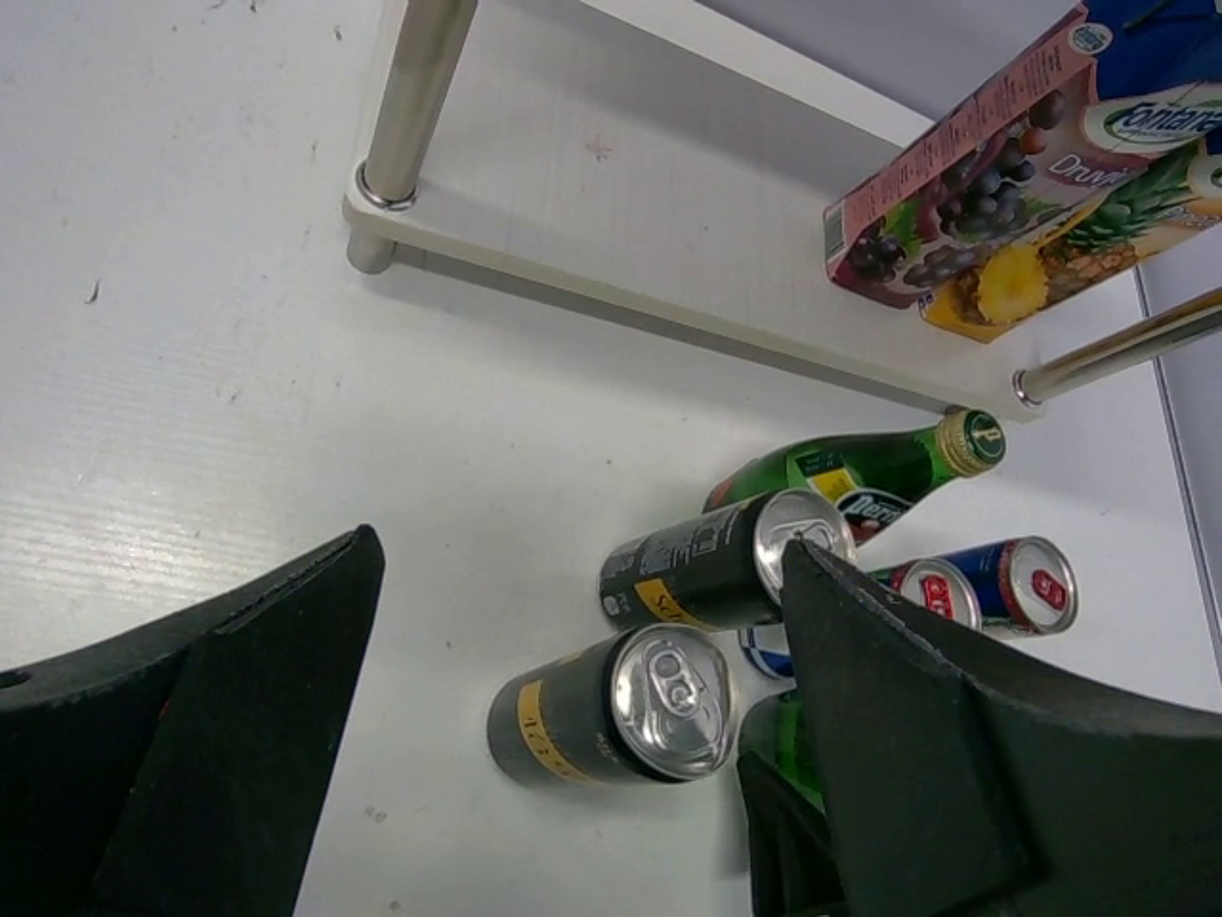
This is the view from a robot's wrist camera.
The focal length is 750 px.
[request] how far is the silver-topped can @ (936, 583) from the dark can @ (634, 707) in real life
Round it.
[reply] 18 cm.
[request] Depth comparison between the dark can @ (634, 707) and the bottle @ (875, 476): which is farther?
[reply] The bottle.
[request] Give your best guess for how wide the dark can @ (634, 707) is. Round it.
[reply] 5 cm.
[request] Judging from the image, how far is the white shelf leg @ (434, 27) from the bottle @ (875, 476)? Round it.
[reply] 27 cm.
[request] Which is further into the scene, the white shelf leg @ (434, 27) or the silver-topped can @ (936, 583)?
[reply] The silver-topped can.
